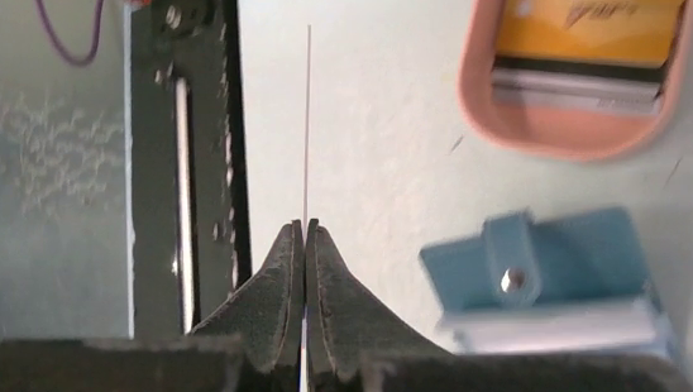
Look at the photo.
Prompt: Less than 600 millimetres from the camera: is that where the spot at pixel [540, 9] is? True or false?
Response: True

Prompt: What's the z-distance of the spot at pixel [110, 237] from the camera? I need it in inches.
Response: 19.5 inches

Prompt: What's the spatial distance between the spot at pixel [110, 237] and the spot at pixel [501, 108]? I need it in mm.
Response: 366 millimetres

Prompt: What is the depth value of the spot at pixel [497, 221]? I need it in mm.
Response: 270 millimetres

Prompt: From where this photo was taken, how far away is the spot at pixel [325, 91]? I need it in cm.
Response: 39.1 centimetres

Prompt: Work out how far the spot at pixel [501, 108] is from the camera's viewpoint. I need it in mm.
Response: 323 millimetres

